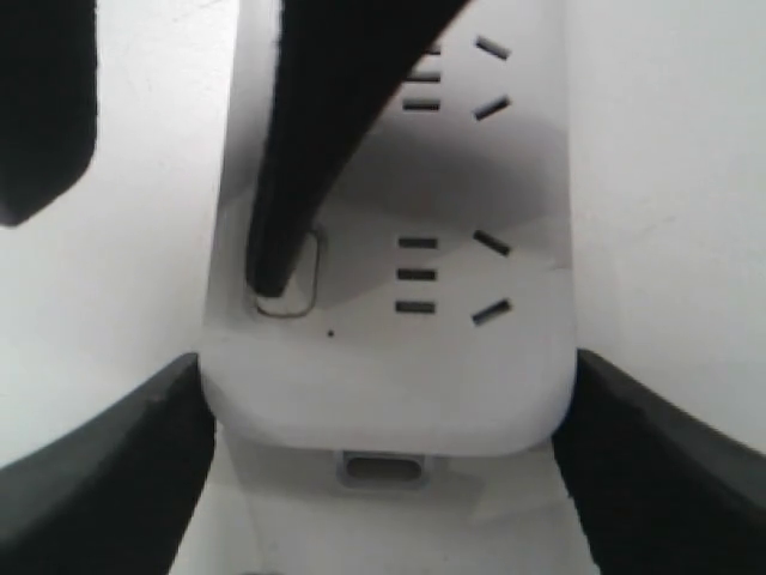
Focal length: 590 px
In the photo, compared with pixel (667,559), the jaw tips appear higher.
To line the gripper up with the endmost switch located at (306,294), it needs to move 1.5 centimeters left.
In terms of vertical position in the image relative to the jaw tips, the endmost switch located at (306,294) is further up.
